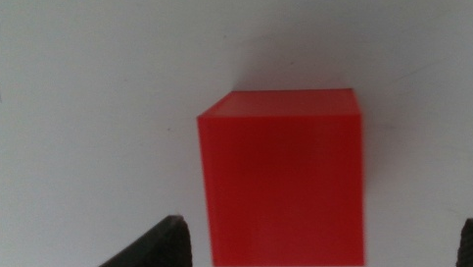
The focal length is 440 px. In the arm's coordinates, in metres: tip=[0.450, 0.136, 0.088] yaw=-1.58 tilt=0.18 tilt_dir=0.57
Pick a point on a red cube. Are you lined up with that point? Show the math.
Red cube: at (283, 178)
Where the gripper would land: (328, 213)
Offset right in the image: about -0.014 m
Offset up in the image: about 0.012 m
Image right, in the arm's axes = (cos(yaw), sin(yaw)) = (cos(-1.58), sin(-1.58)) = (-0.009, -1.000)
Image up, in the arm's axes = (-sin(yaw), cos(yaw)) = (1.000, -0.009)
Move = offset right * image right + offset up * image up = -0.014 * (-0.009, -1.000) + 0.012 * (1.000, -0.009) = (0.012, 0.014) m
Target = tip + move = (0.450, 0.136) + (0.012, 0.014) = (0.462, 0.150) m
Distance to move = sqrt(0.012^2 + 0.014^2) = 0.018 m
Lined up (within 0.02 m)? 0.018 < 0.02, so yes
